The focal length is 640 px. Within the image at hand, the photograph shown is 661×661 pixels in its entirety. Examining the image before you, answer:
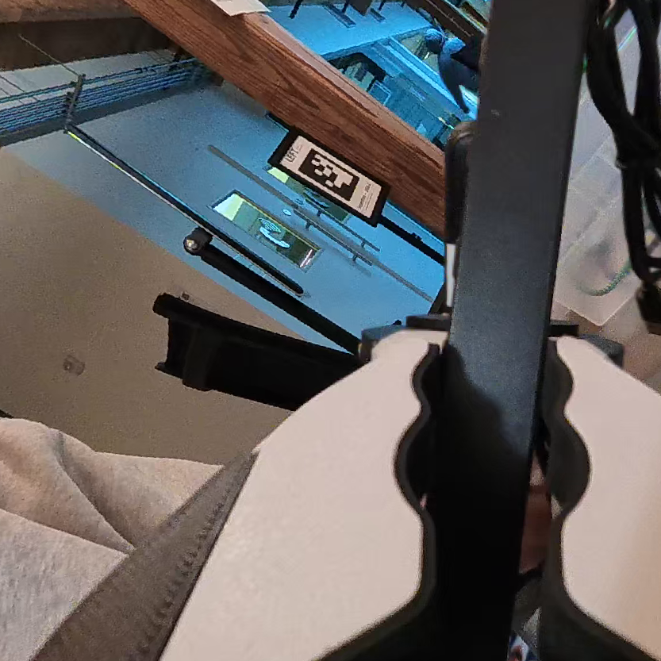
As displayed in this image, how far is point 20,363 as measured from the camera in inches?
205.64

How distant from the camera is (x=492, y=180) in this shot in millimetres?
123

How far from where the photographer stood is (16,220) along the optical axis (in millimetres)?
4711

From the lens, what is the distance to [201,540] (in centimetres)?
8.5

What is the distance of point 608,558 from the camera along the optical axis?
71 mm

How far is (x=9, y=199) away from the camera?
183.39 inches

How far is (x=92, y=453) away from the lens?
443 mm
